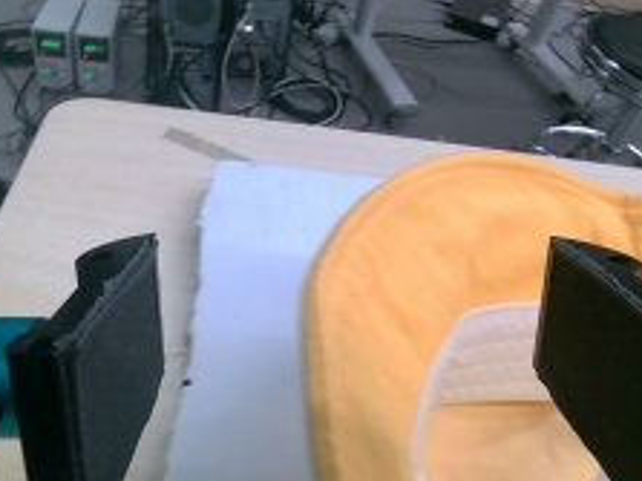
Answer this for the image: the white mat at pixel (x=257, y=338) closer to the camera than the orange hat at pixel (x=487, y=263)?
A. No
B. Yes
A
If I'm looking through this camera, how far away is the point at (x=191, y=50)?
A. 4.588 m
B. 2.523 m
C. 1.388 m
C
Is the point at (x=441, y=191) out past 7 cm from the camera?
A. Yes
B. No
A
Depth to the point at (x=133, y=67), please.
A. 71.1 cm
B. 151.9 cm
B
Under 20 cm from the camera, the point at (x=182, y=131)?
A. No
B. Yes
A
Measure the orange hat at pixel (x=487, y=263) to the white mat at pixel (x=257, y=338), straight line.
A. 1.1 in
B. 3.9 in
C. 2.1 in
B
